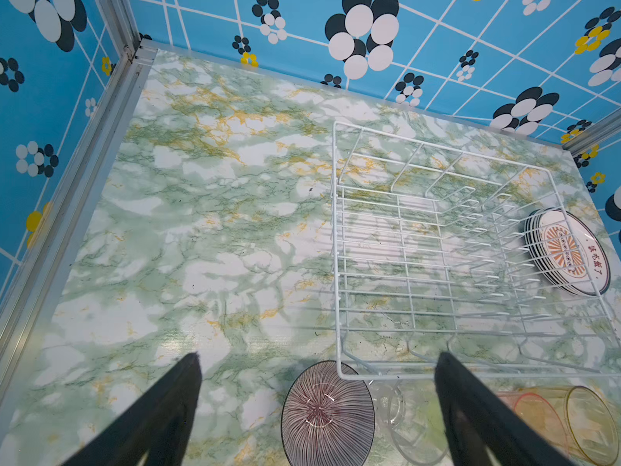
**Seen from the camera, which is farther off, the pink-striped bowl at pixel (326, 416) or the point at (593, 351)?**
the point at (593, 351)

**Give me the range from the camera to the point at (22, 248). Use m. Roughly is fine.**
0.38 metres

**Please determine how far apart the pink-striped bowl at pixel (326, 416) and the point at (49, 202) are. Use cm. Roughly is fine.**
50 centimetres

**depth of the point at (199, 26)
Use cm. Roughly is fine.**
51 centimetres

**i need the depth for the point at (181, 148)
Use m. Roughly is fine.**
0.45 metres

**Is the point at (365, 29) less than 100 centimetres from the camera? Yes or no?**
yes

